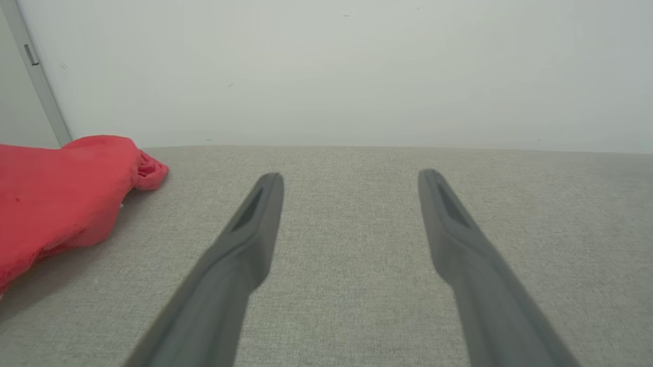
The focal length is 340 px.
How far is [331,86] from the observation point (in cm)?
60.0

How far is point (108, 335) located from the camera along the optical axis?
0.24 meters

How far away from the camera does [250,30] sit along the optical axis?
1.858 feet

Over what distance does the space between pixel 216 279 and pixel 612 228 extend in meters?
0.36

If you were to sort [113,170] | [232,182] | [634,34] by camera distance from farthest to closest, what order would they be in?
[634,34] → [232,182] → [113,170]

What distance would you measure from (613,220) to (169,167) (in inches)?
19.39

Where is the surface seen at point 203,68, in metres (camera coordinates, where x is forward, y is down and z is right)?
(0.611, -0.203, -0.216)

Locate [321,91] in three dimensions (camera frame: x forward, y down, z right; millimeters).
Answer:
(608, -166, -9)

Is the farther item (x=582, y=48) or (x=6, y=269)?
(x=582, y=48)

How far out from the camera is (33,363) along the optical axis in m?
0.23

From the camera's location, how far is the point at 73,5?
0.58 meters

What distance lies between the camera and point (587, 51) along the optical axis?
0.51 metres

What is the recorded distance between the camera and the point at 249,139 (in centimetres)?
67.5

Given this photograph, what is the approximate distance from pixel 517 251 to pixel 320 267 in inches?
6.40

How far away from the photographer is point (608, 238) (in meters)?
0.28

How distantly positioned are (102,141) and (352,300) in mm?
342

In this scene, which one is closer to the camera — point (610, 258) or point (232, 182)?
point (610, 258)

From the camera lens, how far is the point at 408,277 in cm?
25.9

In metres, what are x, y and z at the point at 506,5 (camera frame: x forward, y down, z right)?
(0.496, -0.287, 0.289)

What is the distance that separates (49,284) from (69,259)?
26mm

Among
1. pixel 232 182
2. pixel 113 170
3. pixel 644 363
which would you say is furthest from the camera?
pixel 232 182

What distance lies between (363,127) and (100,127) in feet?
1.68

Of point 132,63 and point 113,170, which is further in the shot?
point 132,63
